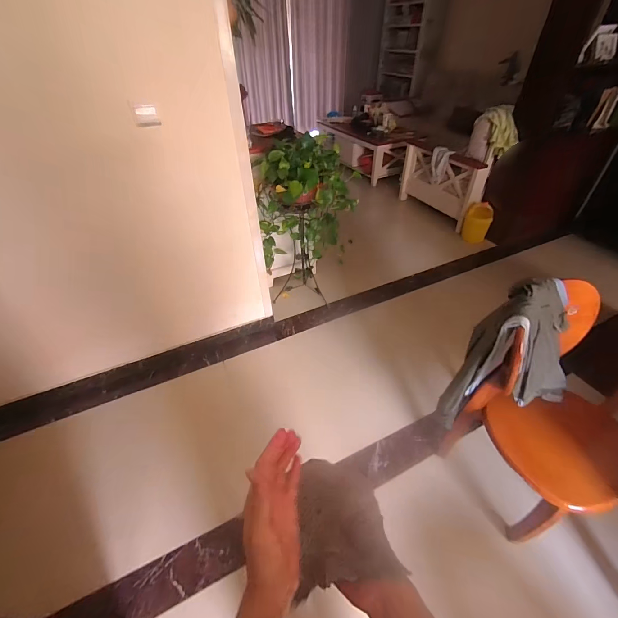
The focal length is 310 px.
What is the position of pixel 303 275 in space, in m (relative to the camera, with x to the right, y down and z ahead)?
(-0.038, -0.227, 2.107)

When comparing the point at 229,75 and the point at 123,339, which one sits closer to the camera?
the point at 229,75

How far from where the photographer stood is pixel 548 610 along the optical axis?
1035 millimetres

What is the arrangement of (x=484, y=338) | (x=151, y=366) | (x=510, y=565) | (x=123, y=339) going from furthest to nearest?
1. (x=151, y=366)
2. (x=123, y=339)
3. (x=510, y=565)
4. (x=484, y=338)

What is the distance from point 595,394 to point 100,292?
2.484 m

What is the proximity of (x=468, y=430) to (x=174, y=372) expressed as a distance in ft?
5.179

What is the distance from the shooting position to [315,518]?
1.283ft

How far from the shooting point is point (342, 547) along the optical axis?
35.6 centimetres

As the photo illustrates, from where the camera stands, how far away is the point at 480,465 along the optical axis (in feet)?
4.148

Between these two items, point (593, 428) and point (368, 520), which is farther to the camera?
point (593, 428)

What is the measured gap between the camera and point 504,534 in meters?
1.165

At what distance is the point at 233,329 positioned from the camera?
1937 mm

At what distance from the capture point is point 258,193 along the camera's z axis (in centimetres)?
173.3

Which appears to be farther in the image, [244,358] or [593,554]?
[244,358]

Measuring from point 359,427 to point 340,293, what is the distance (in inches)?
34.81

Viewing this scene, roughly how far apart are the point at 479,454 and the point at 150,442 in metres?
1.466

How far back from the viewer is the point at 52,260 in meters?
1.154

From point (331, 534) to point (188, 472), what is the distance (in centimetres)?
145.2

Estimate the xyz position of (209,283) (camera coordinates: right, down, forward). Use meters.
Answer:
(-0.568, -0.146, 1.789)

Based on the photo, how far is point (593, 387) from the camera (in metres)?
1.636

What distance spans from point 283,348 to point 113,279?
0.962m

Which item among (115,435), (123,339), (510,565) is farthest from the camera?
(123,339)

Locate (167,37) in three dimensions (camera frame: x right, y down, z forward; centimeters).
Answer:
(-48.1, -92.4, 105.5)
